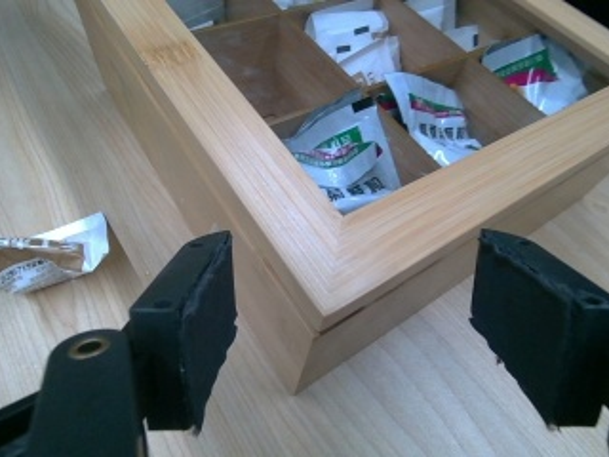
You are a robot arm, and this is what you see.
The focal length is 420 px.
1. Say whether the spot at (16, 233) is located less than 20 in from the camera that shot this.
yes
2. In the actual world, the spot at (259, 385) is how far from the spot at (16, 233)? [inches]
approximately 5.7 in
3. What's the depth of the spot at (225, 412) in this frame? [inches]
approximately 6.9 in
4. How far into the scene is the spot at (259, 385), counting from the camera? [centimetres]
approximately 18.2 cm
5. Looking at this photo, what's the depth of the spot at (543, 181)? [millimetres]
approximately 144 mm
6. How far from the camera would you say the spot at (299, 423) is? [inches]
approximately 6.9 in
